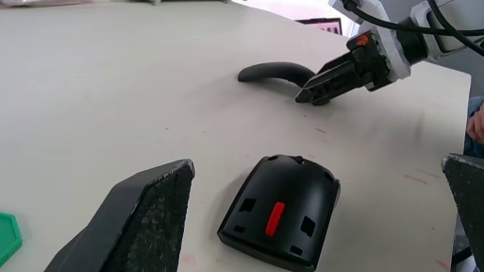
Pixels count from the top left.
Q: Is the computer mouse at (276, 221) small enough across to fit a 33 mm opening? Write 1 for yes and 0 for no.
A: 0
